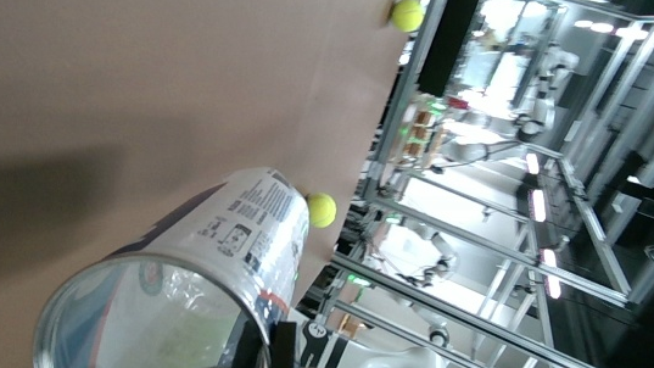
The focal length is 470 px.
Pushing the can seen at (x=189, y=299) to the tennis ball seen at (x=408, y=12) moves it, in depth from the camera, farther
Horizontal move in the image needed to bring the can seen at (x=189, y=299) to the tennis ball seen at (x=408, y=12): right.
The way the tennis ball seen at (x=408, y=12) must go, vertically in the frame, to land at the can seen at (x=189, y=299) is down.
